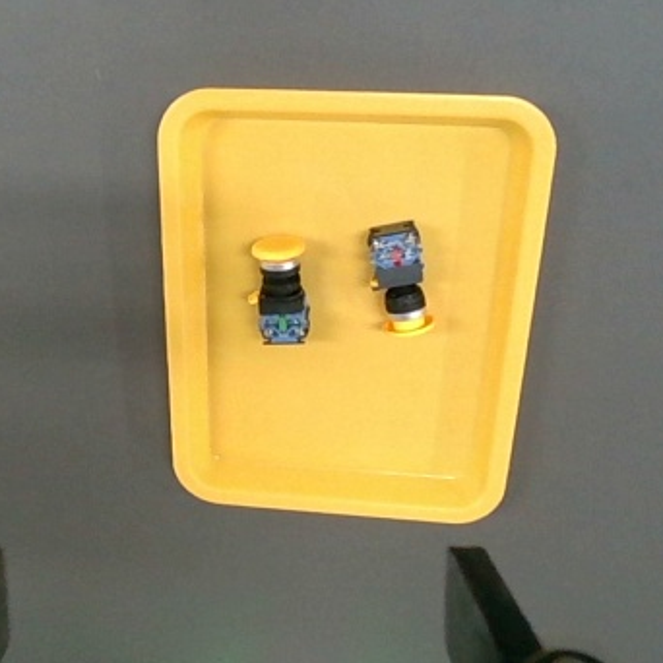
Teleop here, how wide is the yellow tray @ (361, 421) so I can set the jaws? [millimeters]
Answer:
Just about 267 millimeters.
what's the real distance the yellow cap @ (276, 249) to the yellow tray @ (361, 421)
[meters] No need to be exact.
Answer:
Straight line: 0.17 meters.
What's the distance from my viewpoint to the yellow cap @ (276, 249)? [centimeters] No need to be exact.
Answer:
I'd estimate 54 centimeters.
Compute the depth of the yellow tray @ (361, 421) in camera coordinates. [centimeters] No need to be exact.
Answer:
Maybe 61 centimeters.
